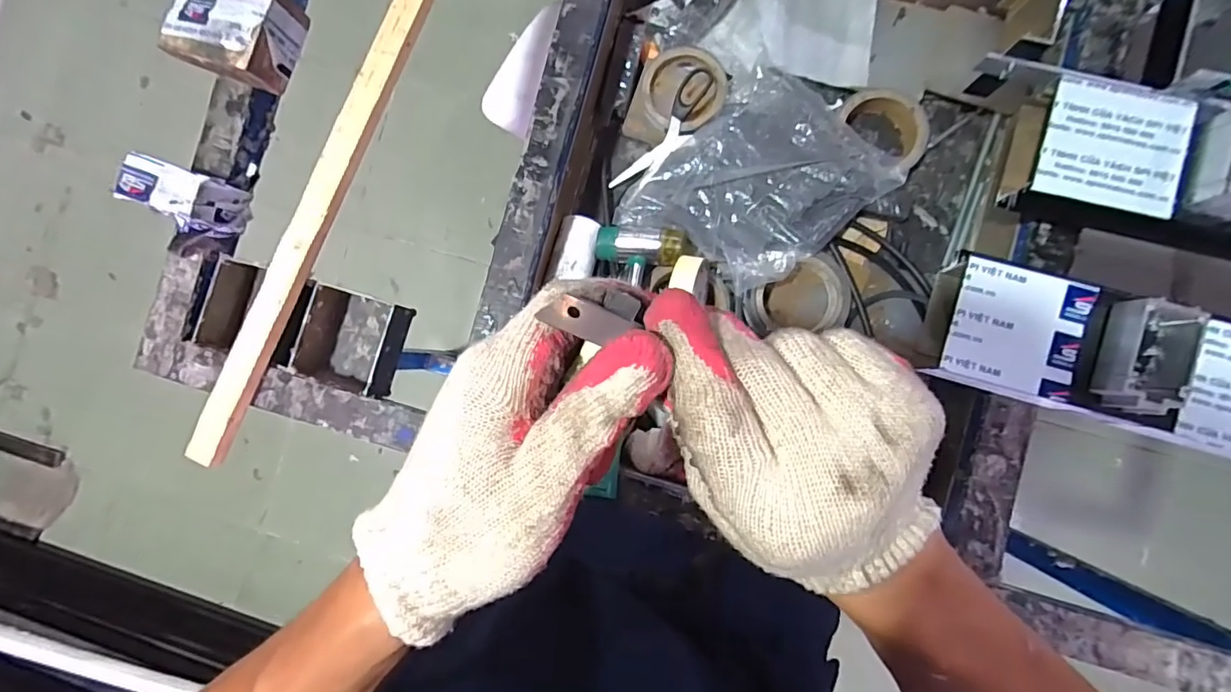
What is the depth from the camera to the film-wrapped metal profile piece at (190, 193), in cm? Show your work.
Opposite edges: (116, 176), (249, 221)
Physical span across the line of sight ~ 14.2 cm
Span in the image = sqrt((249 - 116)**2 + (221 - 176)**2) = 140 px
Focal length ~ 550 px
Depth = focal length * physical span / span in the image = 550 * 14.2 / 140 = 55.8 cm
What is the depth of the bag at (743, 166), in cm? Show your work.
Opposite edges: (624, 225), (791, 75)
Physical span across the line of sight ~ 23.9 cm
Span in the image = sqrt((791 - 624)**2 + (225 - 75)**2) = 224 px
Depth = focal length * physical span / span in the image = 550 * 23.9 / 224 = 58.7 cm
